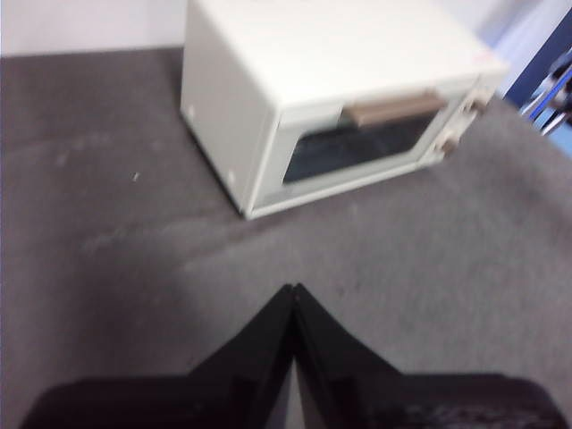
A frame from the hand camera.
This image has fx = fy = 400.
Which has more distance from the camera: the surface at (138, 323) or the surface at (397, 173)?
I think the surface at (397, 173).
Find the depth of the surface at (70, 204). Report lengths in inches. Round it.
That's 19 inches.
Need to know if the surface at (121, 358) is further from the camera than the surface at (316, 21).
No.
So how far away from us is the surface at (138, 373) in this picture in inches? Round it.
Roughly 15 inches from the viewpoint.
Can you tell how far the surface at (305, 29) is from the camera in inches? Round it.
The depth is 18 inches.
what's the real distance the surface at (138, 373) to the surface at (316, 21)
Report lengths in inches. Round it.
approx 16 inches
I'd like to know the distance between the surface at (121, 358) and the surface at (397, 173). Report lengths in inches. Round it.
Looks like 18 inches.
